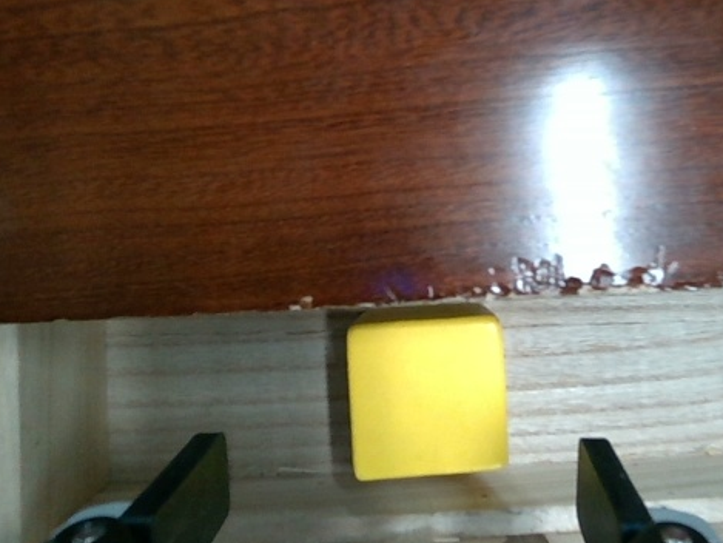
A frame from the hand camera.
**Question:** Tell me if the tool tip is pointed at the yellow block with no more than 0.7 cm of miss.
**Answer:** No.

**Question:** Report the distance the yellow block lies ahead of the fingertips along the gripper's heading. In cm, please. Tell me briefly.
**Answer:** Close to 2.5 cm.

